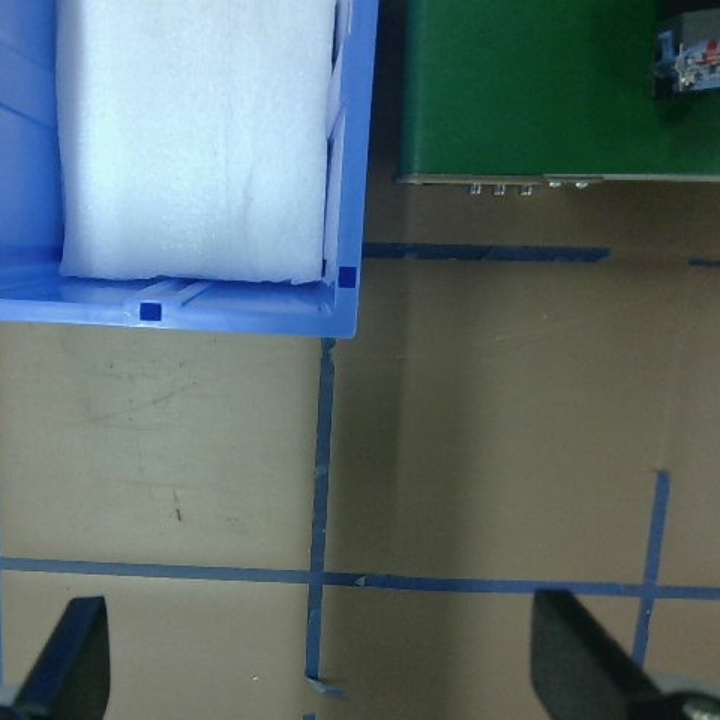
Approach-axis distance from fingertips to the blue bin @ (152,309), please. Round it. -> 0.18 meters.
